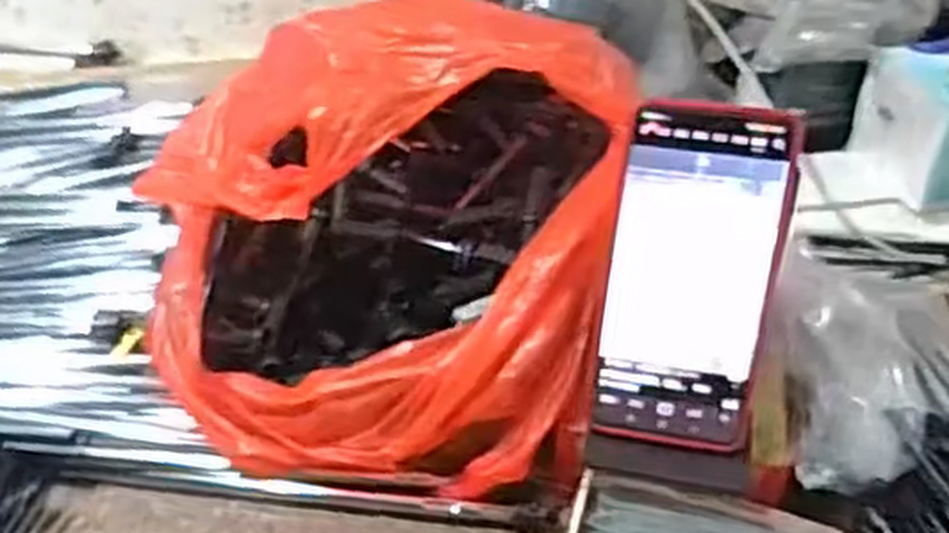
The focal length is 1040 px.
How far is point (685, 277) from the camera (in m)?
0.491
